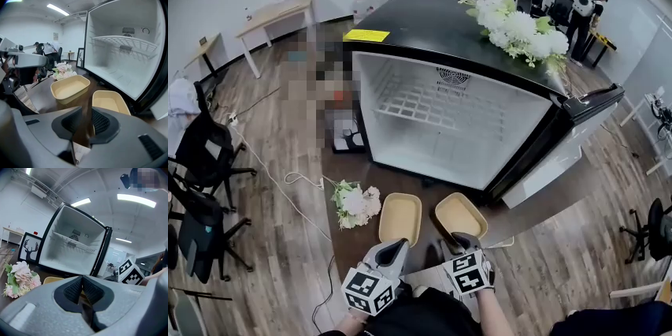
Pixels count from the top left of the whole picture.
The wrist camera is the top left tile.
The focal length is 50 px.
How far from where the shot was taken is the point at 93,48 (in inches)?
12.45

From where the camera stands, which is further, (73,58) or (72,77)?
(73,58)

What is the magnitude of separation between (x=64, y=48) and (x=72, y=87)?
175.21 inches

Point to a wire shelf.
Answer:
(124, 40)

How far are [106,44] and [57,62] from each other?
1.434 metres

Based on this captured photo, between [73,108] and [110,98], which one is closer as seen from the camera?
[73,108]

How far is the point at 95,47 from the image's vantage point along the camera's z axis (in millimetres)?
316

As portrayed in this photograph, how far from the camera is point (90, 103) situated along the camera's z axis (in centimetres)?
19.0

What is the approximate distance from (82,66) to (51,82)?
0.319 meters

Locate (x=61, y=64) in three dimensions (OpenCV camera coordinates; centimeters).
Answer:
(-14.0, -11.6, 27.9)

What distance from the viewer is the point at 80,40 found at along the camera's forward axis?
2.685m

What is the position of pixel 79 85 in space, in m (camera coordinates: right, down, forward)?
(-0.023, 0.008, 0.271)

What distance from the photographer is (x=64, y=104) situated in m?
0.181

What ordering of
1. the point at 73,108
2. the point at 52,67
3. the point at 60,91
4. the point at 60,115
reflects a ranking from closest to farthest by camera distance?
the point at 60,115 → the point at 73,108 → the point at 60,91 → the point at 52,67

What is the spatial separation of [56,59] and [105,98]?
1.599 metres

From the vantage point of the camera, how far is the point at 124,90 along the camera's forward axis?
0.174 meters

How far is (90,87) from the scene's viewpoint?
0.887 ft

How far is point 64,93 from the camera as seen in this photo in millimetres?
224
